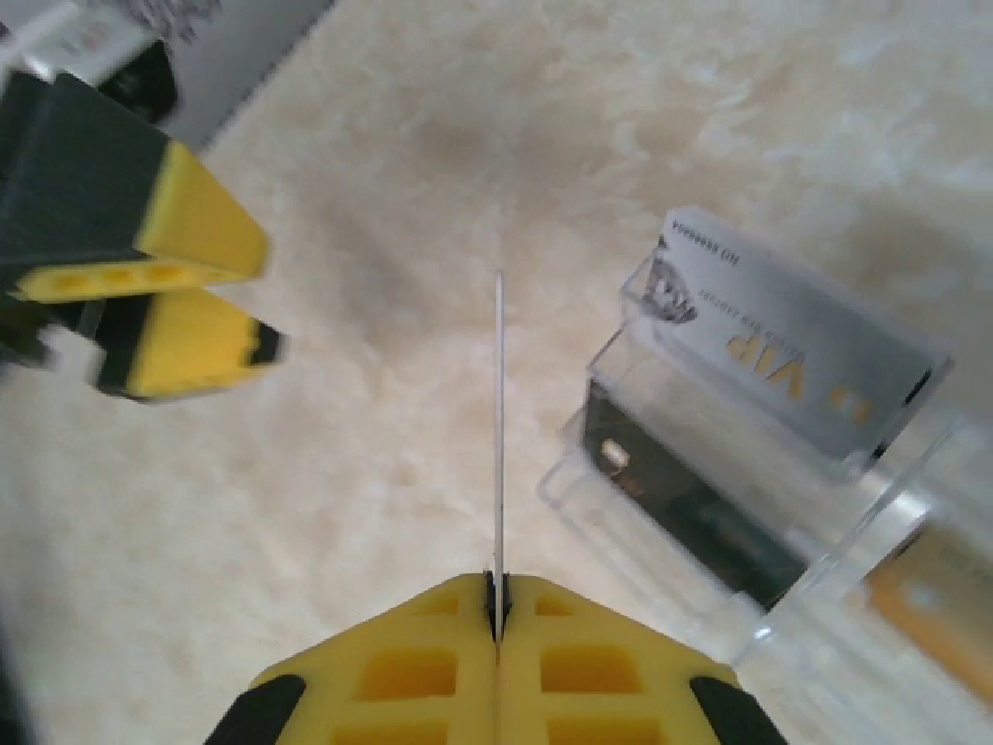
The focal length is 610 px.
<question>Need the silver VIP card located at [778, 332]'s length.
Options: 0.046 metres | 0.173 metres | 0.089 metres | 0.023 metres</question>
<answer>0.089 metres</answer>
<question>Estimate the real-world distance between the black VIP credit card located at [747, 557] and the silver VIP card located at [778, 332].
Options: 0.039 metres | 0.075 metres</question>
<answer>0.075 metres</answer>
